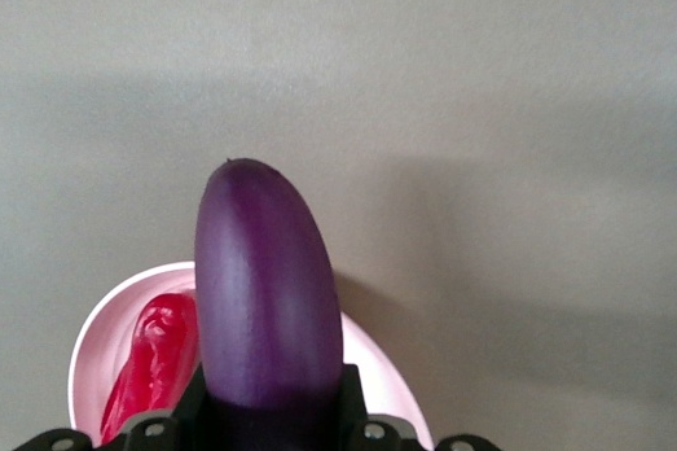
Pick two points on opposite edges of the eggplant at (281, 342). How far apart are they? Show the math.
True span ≈ 3.5 cm
Edge pixels: (199, 344), (340, 341)
Span in the image = √((340 − 199)² + (344 − 341)²) = 141 px
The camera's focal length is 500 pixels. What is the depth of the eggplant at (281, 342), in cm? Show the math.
Depth = focal length × true span ÷ span in the image = 500 × 3.5 ÷ 141 = 12.4 cm
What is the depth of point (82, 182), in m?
0.267
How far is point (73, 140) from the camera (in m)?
0.263
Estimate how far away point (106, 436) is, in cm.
24.8
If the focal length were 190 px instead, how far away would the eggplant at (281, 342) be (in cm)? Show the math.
Depth = focal length × true span ÷ span in the image = 190 × 3.5 ÷ 141 = 4.7 cm
